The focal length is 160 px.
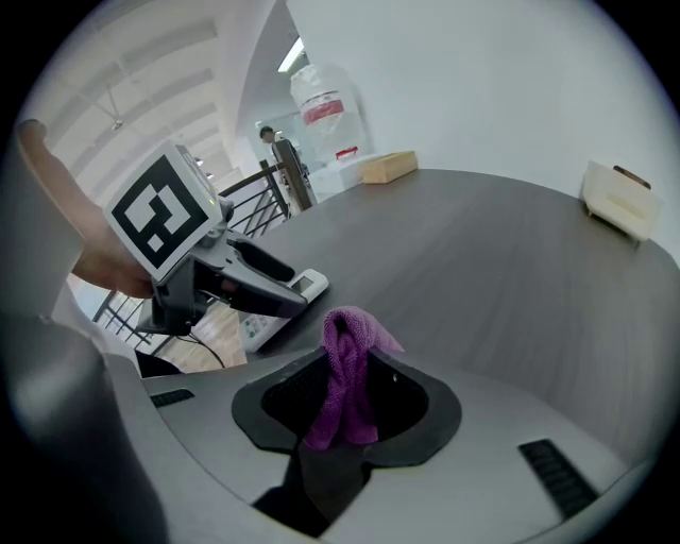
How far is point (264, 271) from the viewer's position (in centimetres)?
19.7

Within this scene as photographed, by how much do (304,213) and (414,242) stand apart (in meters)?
0.420

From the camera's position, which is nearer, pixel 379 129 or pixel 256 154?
pixel 379 129

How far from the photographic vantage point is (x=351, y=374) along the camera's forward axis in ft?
0.308

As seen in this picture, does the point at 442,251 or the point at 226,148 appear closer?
the point at 442,251

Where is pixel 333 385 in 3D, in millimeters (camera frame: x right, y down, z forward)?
(-9, 79, 94)

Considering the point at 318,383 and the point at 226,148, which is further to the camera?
the point at 226,148

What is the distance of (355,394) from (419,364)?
5.2 cm

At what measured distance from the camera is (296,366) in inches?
2.94

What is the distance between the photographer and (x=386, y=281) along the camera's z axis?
0.651ft

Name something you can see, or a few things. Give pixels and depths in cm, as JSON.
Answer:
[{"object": "bunched purple cloth", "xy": [343, 347], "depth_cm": 9.8}]

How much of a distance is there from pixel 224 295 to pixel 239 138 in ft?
15.711

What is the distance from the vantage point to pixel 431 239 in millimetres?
234

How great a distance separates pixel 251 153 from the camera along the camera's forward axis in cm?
298.2

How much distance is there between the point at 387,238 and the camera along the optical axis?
10.58 inches

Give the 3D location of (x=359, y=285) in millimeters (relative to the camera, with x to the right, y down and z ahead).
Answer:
(17, 22, 206)

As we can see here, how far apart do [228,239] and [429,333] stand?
224 mm

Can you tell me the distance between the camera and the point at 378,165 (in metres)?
0.502
